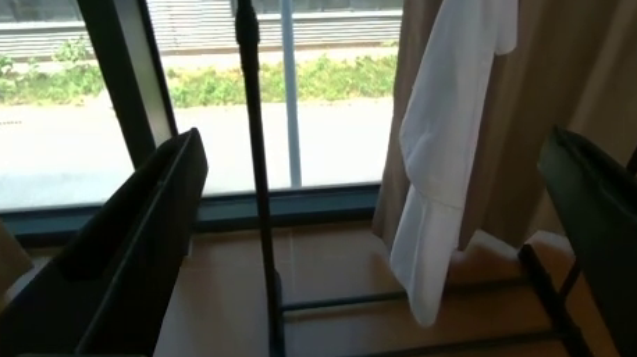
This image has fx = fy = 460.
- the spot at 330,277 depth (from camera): 136.4 cm
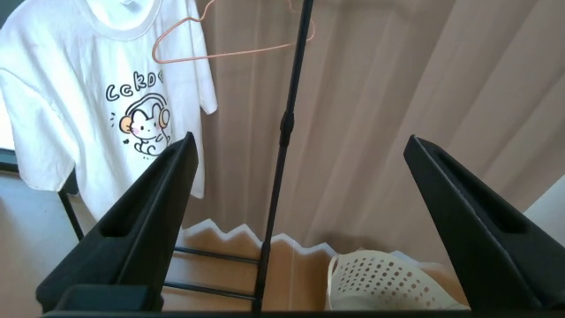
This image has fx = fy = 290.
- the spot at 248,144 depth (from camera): 107.5 cm
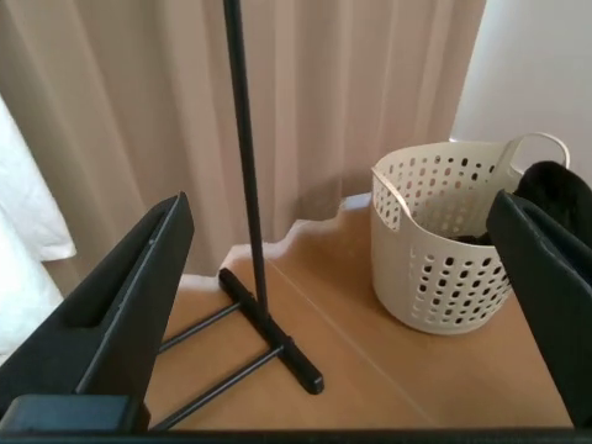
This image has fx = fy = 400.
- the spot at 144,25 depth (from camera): 68.1 cm
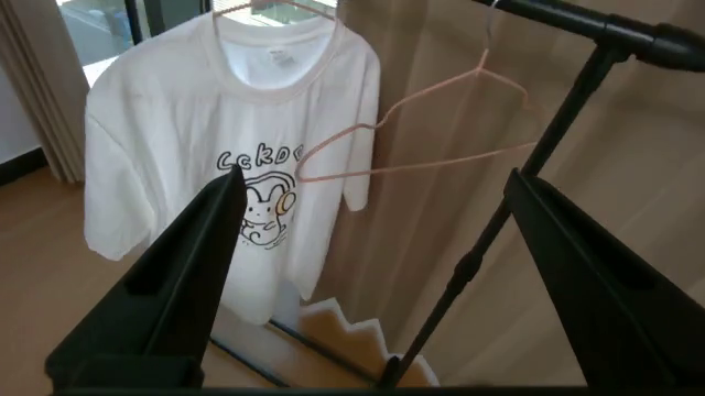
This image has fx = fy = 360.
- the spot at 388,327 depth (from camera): 122.2 cm
